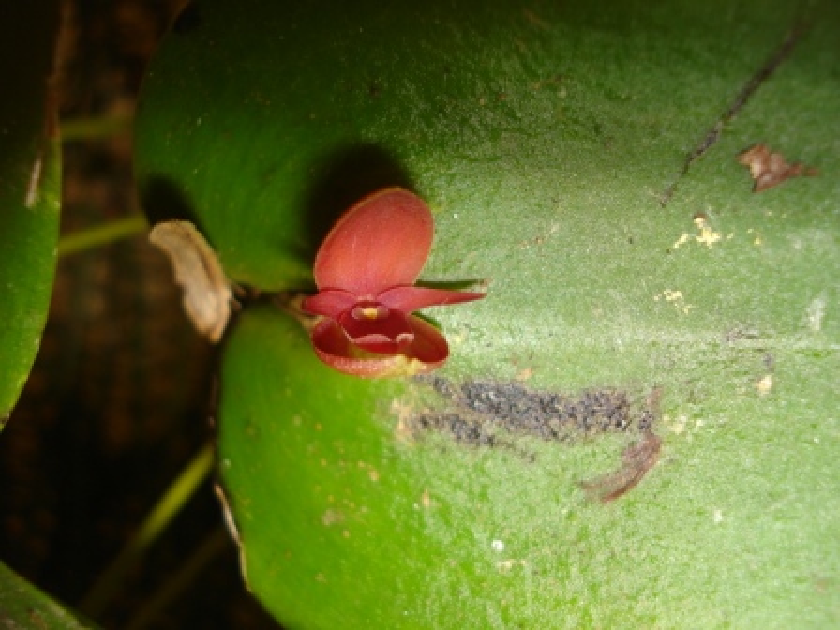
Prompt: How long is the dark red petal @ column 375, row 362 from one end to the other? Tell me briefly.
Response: close to 0.4 inches

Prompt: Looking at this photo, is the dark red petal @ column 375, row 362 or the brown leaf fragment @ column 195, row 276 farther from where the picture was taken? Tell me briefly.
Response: I think the brown leaf fragment.

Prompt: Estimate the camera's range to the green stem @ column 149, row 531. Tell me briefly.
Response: Around 5.1 inches.

